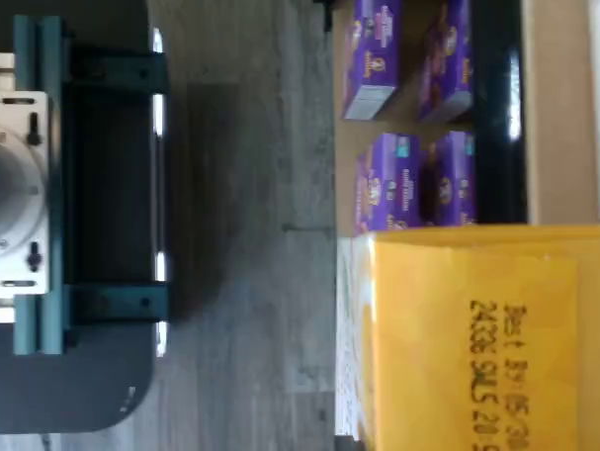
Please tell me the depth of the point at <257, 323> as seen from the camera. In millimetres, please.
969 mm

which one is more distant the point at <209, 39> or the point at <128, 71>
the point at <209, 39>

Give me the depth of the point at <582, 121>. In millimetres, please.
266 mm

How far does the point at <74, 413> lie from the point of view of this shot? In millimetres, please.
625 mm

